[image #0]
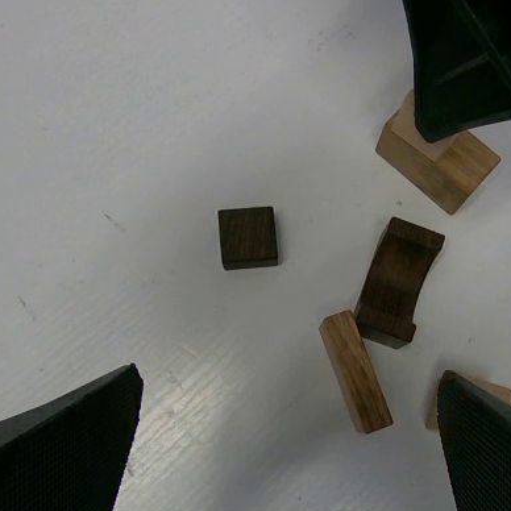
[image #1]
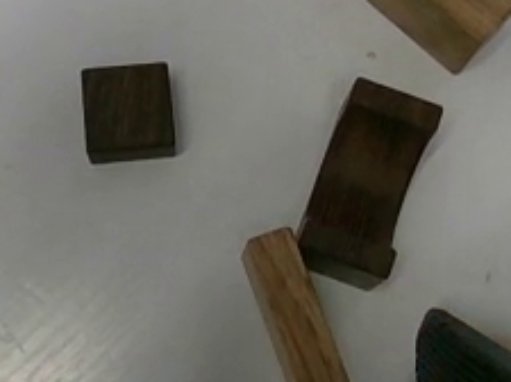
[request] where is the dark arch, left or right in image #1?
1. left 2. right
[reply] 2
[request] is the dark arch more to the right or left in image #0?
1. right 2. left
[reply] 1
